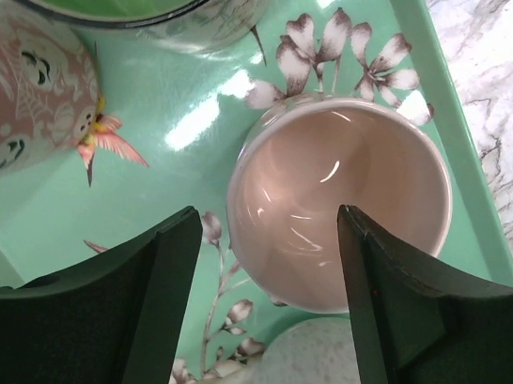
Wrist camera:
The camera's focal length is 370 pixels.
* **the mint-green tray at column 185, row 112 depth along approach from fingertips:** 8 centimeters
* **the mint-green tray at column 185, row 112 sideways distance from gripper:** left 5 centimeters
